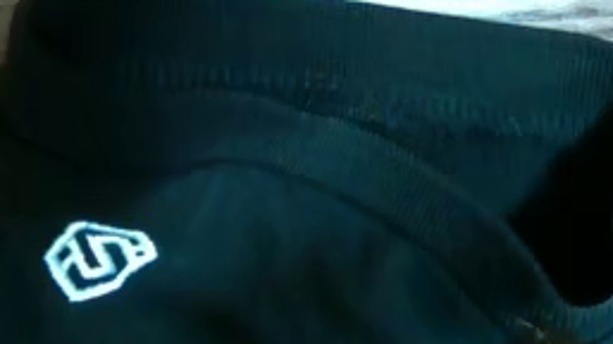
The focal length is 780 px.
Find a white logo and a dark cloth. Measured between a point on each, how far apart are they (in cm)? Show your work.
White logo: at (98, 252), depth: about 14.3 cm
Dark cloth: at (401, 177), depth: about 14.6 cm
Gap across the image: about 5.8 cm
Depth gap = 14.6 - 14.3 = 0.3 cm
Distance = sqrt(gap across the image^2 + depth gap^2) = sqrt(5.8^2 + 0.3^2) = 5.8 cm
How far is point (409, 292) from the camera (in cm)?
14.7
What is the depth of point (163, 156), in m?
0.144
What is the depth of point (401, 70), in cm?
14.8
